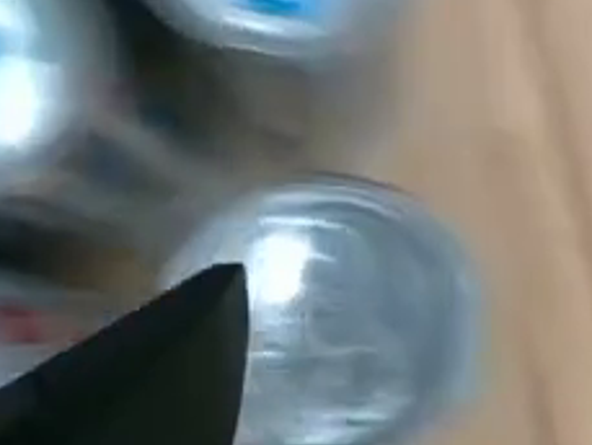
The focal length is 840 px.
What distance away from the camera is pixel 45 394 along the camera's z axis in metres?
0.076

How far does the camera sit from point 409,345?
0.162 m

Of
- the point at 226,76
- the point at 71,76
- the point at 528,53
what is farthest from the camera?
the point at 528,53

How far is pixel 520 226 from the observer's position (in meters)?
0.323

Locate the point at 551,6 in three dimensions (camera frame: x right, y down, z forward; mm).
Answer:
(107, -90, 332)

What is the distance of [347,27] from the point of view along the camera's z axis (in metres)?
0.160

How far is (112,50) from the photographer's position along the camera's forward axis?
17.6 cm

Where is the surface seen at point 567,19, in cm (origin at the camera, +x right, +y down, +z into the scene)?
(11.3, -8.4, 33.1)

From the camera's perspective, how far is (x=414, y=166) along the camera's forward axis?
1.082ft

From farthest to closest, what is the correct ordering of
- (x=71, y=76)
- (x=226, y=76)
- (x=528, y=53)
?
(x=528, y=53) > (x=226, y=76) > (x=71, y=76)

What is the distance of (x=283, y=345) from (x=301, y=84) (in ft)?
0.183

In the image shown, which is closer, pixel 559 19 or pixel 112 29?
pixel 112 29

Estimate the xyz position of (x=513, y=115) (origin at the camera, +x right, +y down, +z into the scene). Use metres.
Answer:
(0.088, -0.043, 0.328)

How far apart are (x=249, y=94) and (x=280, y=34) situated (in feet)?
0.118

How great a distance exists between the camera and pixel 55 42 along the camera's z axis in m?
0.163

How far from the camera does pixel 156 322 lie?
9.0cm

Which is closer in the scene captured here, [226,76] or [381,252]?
[381,252]

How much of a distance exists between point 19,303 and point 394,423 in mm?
93

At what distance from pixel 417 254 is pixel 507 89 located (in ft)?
0.619

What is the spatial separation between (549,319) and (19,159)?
0.219 meters

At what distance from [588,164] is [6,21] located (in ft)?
0.766

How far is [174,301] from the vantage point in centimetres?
9.5
